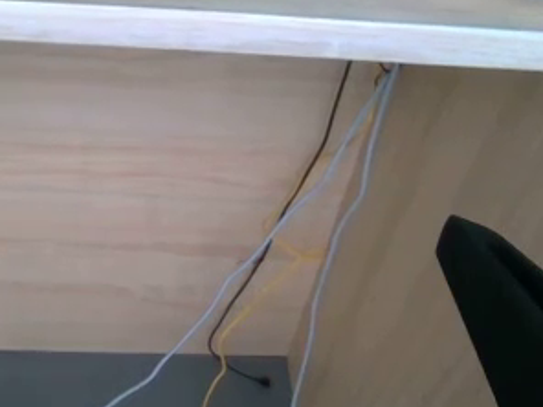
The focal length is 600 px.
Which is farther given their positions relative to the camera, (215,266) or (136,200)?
(215,266)

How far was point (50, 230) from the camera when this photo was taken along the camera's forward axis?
970 millimetres

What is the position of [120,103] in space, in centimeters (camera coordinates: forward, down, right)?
(83.3, -13.6, -20.8)

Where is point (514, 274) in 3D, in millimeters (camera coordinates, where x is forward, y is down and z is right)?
(119, 13, 44)

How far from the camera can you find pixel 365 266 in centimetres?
90.4

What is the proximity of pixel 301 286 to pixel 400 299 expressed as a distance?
0.344 meters

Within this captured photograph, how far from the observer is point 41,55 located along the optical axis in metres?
0.781

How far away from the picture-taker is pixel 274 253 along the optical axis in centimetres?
106.1

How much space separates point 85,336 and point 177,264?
0.929ft

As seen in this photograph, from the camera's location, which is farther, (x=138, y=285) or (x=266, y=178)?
(x=138, y=285)

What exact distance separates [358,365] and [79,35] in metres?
0.742

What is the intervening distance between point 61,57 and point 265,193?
369 mm

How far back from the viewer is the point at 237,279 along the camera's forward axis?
1.096 meters

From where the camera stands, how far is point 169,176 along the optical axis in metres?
0.926

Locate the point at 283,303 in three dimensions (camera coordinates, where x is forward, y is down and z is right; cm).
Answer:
(115.4, 19.2, 2.1)

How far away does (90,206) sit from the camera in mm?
947

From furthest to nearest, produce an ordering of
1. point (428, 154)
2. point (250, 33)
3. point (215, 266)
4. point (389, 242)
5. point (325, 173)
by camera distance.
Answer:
point (215, 266) > point (325, 173) > point (389, 242) > point (428, 154) > point (250, 33)

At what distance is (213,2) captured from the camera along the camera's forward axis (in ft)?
0.916

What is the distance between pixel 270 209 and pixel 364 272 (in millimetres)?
183

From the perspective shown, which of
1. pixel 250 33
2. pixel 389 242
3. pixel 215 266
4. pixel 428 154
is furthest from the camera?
pixel 215 266

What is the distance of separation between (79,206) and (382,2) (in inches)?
29.25

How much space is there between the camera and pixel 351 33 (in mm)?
291

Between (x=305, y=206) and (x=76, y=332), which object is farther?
(x=76, y=332)
